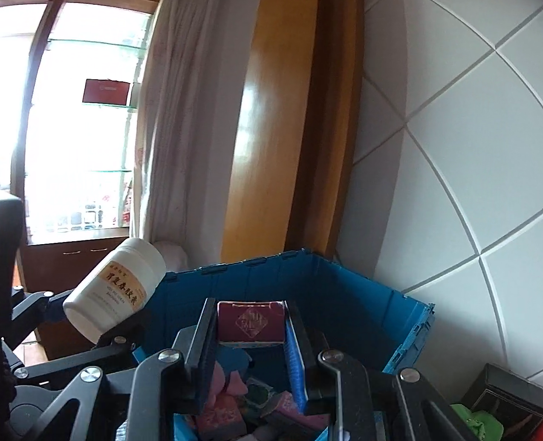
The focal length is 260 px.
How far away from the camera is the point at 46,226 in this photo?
1114 millimetres

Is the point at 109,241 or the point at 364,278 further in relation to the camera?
the point at 109,241

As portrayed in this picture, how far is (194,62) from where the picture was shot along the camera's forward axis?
1.28 m

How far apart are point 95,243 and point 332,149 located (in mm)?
1315

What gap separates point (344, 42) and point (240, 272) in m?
0.74

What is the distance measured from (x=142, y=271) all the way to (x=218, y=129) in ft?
4.25

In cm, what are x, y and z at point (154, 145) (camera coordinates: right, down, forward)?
(-56.1, -37.3, 114.9)

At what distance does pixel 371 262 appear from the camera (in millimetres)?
764

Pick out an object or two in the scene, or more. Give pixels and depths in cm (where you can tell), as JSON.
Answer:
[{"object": "curtain", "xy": [172, 122], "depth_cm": 130.0}, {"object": "open blue crate", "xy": [376, 310], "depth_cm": 61.2}, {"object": "long ointment box", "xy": [251, 321], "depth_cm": 10.5}, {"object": "tiled wall", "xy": [483, 144]}]

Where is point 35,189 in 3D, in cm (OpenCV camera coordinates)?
(-129.1, -20.8, 100.5)

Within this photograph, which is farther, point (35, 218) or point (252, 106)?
point (35, 218)

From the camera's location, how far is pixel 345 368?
70 mm

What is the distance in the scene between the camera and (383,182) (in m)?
0.73

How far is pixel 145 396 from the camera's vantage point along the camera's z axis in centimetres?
5.1

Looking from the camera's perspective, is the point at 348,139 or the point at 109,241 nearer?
the point at 348,139

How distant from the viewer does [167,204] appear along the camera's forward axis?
57.02 inches

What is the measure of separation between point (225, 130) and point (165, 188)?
0.48 meters

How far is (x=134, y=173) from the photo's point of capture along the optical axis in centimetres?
118.8
